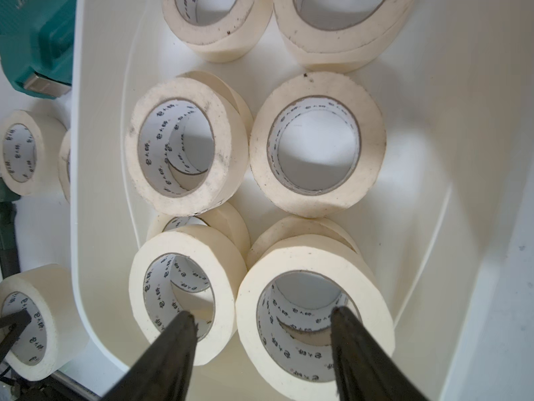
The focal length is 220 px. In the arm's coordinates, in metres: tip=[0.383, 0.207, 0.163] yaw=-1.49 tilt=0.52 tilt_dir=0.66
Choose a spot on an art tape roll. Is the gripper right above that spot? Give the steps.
Art tape roll: pixel (37, 290)
Where the gripper would land: (288, 265)
Error right in the picture: about -0.299 m
Error up in the picture: about -0.062 m
Picture right, in the arm's axes = (cos(yaw), sin(yaw)) = (cos(-1.49), sin(-1.49)) = (0.081, -0.997)
Picture up, in the arm's axes = (-sin(yaw), cos(yaw)) = (0.997, 0.081)
Move = error right * picture right + error up * picture up = -0.299 * (0.081, -0.997) + (-0.062) * (0.997, 0.081) = (-0.086, 0.293) m
New position = tip + move = (0.383, 0.207) + (-0.086, 0.293) = (0.297, 0.500) m
Length of the move = sqrt((-0.086)^2 + 0.293^2) = 0.305 m
Lined up (within 0.02 m)? 0.305 >= 0.02, so no
